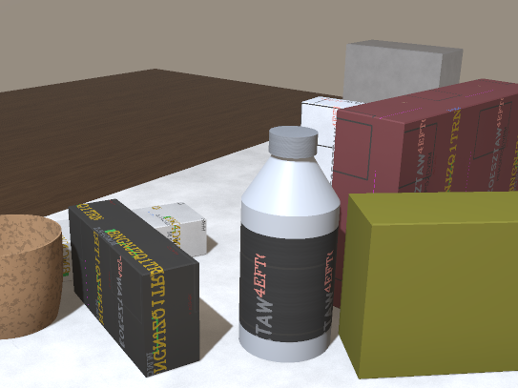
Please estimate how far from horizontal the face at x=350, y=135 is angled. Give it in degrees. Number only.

90

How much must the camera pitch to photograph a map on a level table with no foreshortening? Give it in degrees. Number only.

71

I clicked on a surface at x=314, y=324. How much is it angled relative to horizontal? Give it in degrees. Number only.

90

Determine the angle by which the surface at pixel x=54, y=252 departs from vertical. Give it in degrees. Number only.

1

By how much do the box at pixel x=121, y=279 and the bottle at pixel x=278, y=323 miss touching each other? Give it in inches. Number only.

1.3

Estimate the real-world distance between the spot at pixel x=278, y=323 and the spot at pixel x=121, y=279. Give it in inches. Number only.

4.0

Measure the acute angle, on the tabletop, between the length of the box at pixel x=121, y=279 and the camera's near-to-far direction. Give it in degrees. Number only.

33

